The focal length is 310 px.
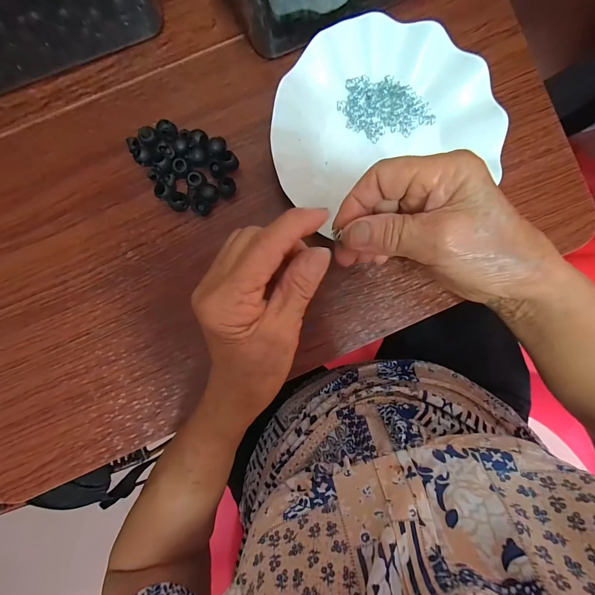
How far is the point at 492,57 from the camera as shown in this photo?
0.928 feet

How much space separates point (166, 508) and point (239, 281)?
0.186 m

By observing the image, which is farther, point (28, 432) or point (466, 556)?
point (28, 432)

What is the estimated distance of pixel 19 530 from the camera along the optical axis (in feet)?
4.110

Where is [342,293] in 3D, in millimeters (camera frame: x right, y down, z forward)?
(41, -4, 280)

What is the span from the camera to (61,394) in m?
0.265

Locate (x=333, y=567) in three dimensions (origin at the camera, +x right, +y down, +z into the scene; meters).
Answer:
(0.020, 0.149, 0.172)

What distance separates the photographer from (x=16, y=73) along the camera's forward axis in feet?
0.830

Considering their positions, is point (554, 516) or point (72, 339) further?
point (72, 339)

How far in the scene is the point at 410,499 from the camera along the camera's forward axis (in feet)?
0.627

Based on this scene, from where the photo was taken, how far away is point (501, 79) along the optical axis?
28.0 centimetres

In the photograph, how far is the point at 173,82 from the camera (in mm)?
270

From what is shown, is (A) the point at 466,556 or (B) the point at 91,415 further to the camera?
(B) the point at 91,415

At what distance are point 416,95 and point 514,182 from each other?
0.117m

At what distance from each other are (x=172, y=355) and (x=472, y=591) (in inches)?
9.39

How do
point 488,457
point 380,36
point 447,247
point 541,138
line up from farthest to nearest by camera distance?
point 541,138 > point 380,36 > point 488,457 > point 447,247

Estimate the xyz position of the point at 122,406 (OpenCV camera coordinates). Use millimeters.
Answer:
(-149, 92, 264)

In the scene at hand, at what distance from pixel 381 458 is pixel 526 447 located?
9.6 centimetres

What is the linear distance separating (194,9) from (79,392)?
340 millimetres

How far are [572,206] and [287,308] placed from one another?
11.23 inches

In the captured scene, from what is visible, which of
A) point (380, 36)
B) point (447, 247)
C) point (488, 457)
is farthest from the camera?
point (380, 36)

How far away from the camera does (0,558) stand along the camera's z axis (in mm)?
1207

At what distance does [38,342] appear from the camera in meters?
0.263
